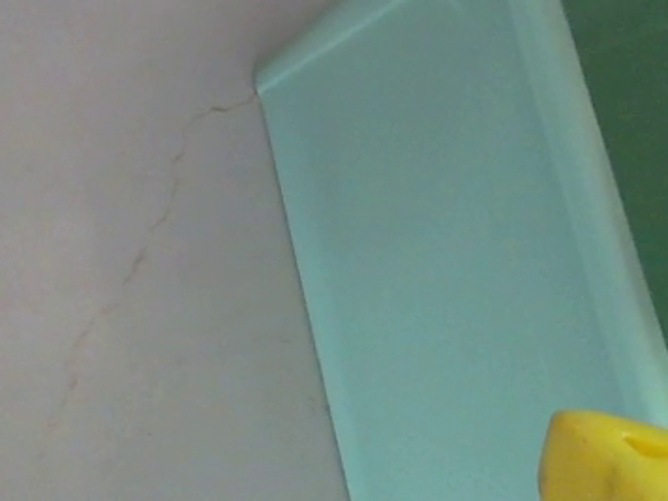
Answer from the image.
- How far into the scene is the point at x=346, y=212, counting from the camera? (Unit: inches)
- Seen from the camera, the point at x=346, y=212 lies at a depth of 14.1 in.
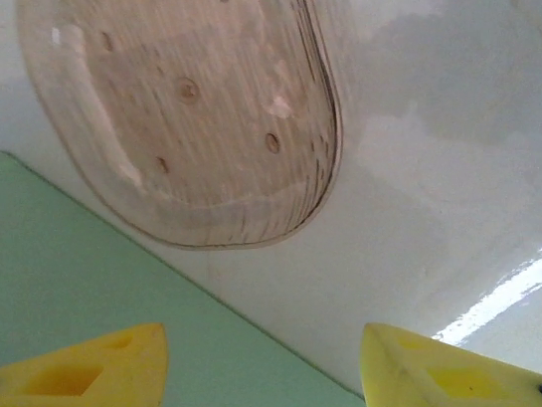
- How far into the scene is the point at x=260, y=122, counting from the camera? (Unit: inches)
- Seen from the camera, the point at x=260, y=122 lies at a depth of 6.5 in.
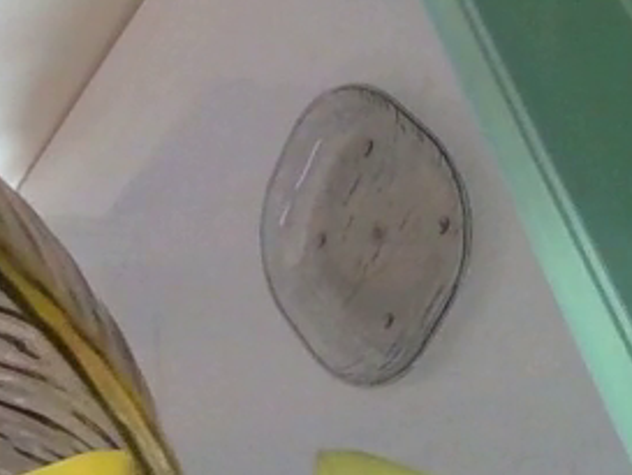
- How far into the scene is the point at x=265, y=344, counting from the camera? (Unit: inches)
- Seen from the camera, the point at x=265, y=344 lies at a depth of 22.2 in.
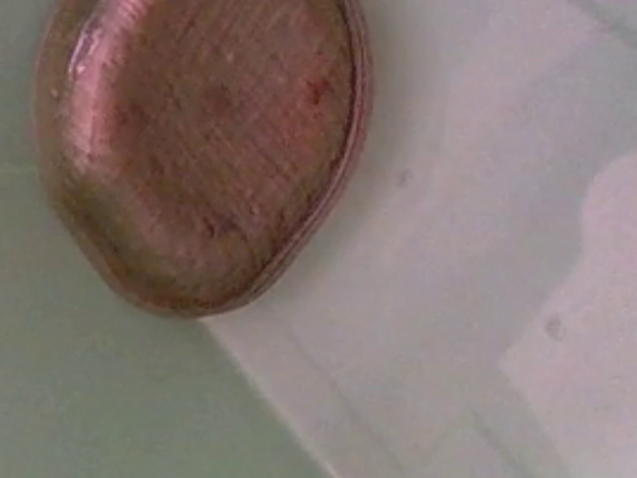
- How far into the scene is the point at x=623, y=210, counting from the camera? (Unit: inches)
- Seen from the camera, the point at x=623, y=210 lies at a depth of 10.8 in.
